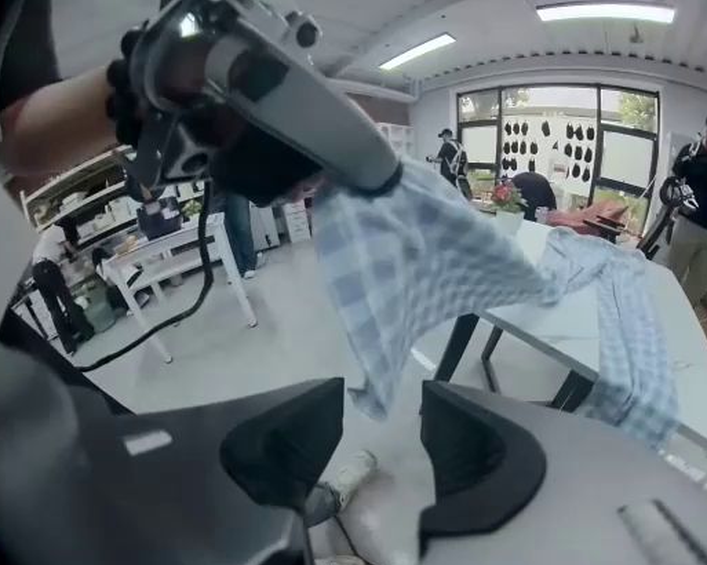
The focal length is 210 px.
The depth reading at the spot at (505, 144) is 8.8 ft.
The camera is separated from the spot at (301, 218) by 10.5 ft.
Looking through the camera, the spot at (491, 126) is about 8.9 ft away.
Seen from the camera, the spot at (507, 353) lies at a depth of 3.1 ft.
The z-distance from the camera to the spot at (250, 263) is 7.5 ft.
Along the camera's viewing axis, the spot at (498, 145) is 9.1 ft out.
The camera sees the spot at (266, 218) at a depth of 9.5 ft.
